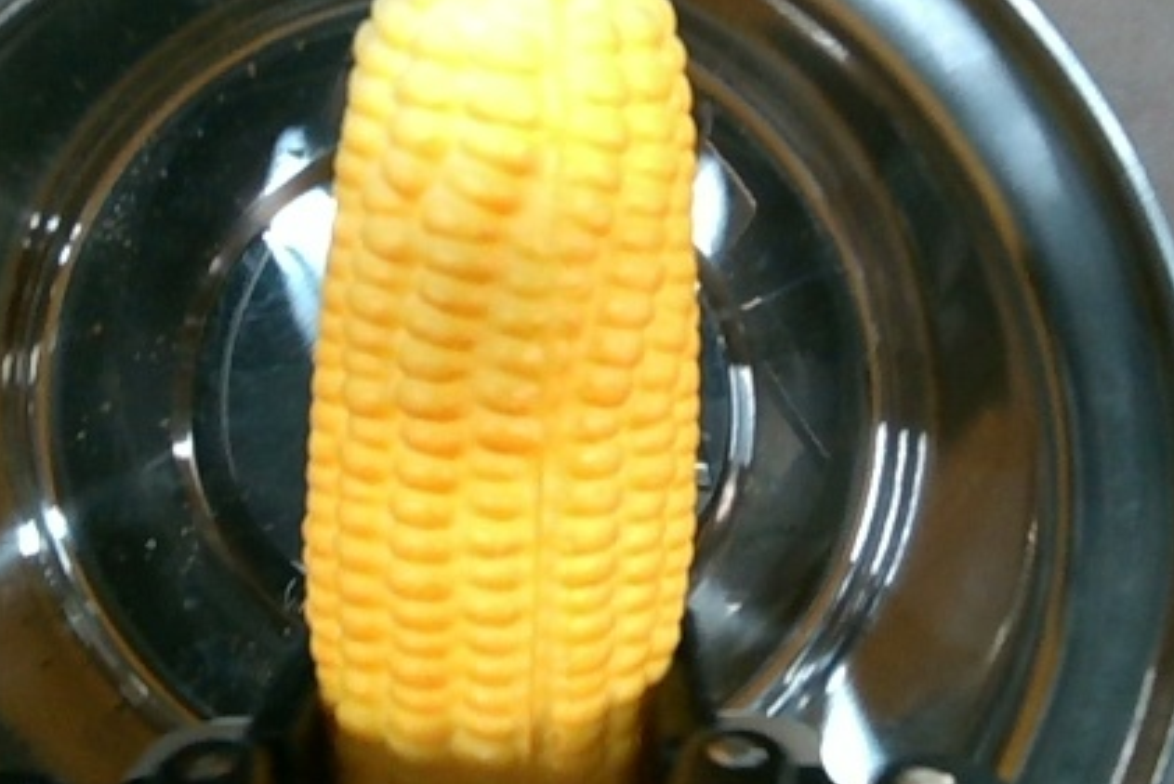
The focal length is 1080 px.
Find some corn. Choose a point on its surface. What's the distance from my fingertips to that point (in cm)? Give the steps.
Where the fingertips would meet: at (501, 659), depth ≈ 16.4 cm
Corn: at (500, 478), depth ≈ 11.9 cm
Ahead = object depth - fingertip depth = 11.9 - 16.4 = -4.5 cm
Right of the fingertips ≈ 0.3 cm
Down from the fingertips ≈ -3.6 cm
Distance = sqrt(ahead^2 + right^2 + down^2) = sqrt((-4.5)^2 + 0.3^2 + (-3.6)^2) = 5.8 cm
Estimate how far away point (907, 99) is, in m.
0.176
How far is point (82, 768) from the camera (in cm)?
21.2
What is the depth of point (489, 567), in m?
0.121
